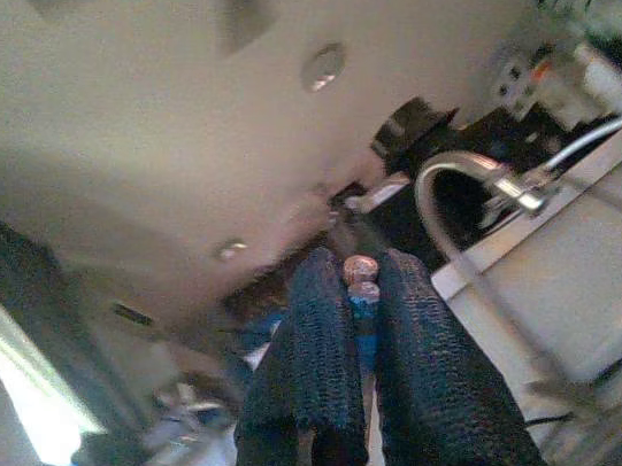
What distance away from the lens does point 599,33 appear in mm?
569

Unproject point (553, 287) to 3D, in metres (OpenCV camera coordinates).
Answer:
(0.325, 0.074, 0.613)

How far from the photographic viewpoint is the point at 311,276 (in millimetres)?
84

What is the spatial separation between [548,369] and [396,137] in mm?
482

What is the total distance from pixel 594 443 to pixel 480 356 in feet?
1.746

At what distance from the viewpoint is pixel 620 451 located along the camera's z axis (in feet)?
1.513

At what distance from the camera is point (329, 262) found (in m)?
0.089

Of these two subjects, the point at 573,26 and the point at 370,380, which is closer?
the point at 370,380

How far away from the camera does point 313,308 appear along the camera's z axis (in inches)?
2.90

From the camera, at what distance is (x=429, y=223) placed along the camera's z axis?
0.565 m

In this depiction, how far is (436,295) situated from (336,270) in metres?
0.019

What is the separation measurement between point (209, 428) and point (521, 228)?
1.539 ft

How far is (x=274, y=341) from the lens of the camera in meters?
0.077

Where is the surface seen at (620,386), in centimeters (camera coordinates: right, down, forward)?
(36.3, 18.1, 53.2)

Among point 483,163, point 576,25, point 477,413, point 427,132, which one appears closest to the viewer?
point 477,413

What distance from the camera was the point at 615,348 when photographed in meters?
0.580

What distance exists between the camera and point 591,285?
0.612m

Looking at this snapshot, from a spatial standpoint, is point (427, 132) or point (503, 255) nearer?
point (503, 255)

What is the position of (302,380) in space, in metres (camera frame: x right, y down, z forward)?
(-0.001, 0.020, 0.063)

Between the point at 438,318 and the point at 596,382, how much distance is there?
2.024 ft

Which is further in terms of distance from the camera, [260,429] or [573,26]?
[573,26]

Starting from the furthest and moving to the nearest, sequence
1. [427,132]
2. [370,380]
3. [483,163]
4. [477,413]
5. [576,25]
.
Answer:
[427,132] → [576,25] → [483,163] → [370,380] → [477,413]
